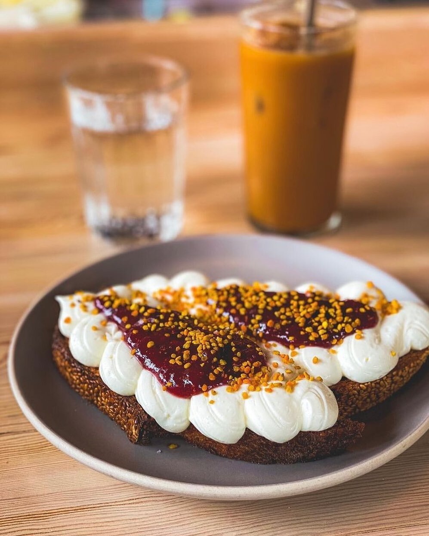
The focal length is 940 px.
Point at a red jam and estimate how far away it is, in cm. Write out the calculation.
Position in the image: (287, 315)
Endpoints: (197, 300), (374, 325)
Apparent size = √((374 - 197)² + (325 - 300)²) = 179 px
True size ≈ 8.2 cm
Distance from the camera = focal length × true size / apparent size = 940 × 8.2 / 179 = 43.1 cm
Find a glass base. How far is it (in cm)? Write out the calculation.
Position in the image: (141, 226)
Endpoints: (94, 231), (182, 220)
Apparent size = √((182 - 94)² + (231 - 220)²) = 89 px
True size ≈ 5.3 cm
Distance from the camera = focal length × true size / apparent size = 940 × 5.3 / 89 = 56.0 cm
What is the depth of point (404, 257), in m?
0.54
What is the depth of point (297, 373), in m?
0.41
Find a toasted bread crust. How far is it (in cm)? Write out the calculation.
Position in the image: (191, 435)
Endpoints: (60, 373), (341, 450)
Apparent size = √((341 - 60)² + (450 - 373)²) = 291 px
True size ≈ 12.4 cm
Distance from the camera = focal length × true size / apparent size = 940 × 12.4 / 291 = 40.1 cm
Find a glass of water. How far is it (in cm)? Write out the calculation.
Position in the image: (131, 146)
Endpoints: (124, 63), (137, 238)
Apparent size = √((137 - 124)² + (238 - 63)²) = 175 px
True size ≈ 10.5 cm
Distance from the camera = focal length × true size / apparent size = 940 × 10.5 / 175 = 56.4 cm
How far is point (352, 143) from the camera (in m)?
0.68
